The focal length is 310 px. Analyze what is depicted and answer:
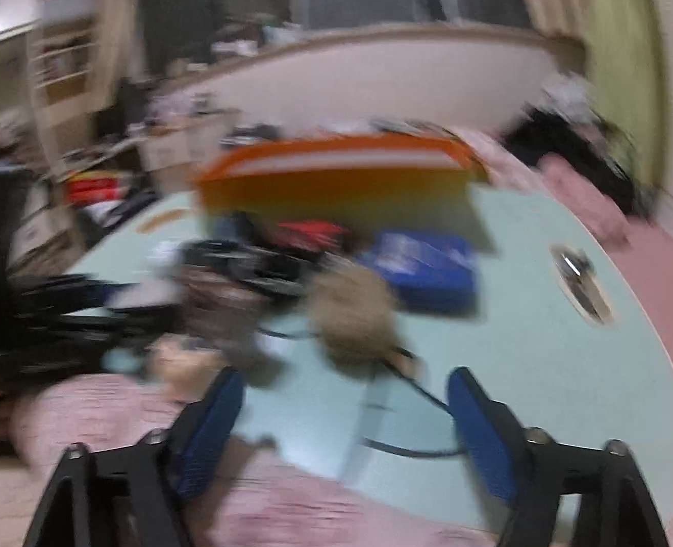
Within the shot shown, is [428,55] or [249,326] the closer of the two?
[249,326]

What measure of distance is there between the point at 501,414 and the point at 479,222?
0.787 feet

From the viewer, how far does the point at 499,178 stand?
593 millimetres

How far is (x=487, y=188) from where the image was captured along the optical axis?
0.353m

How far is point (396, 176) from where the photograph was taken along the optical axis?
213 millimetres

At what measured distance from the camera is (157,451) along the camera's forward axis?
6.0cm

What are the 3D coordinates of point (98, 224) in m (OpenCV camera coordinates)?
(-1.258, -0.272, 1.294)

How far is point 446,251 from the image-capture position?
0.202 metres

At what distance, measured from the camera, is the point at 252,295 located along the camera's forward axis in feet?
0.502

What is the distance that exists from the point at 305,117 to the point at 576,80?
4.326 ft

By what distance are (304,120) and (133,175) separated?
1.081 metres

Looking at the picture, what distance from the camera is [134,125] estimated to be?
4.879 ft

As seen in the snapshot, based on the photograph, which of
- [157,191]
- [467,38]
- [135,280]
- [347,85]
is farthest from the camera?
[157,191]

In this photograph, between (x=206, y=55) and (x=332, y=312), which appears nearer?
(x=332, y=312)

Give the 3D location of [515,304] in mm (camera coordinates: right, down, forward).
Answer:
(116, 20, 181)

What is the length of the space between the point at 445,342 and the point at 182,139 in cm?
153.1

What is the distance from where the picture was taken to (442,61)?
1119mm

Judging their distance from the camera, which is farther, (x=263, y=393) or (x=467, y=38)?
(x=467, y=38)

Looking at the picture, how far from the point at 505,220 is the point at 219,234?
261 millimetres

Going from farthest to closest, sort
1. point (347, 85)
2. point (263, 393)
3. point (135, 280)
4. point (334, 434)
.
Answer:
point (347, 85) → point (135, 280) → point (263, 393) → point (334, 434)

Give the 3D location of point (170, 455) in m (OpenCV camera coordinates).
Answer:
(-0.043, 0.046, 0.063)

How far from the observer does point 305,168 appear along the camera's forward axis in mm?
220

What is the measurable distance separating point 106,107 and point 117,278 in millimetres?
2136
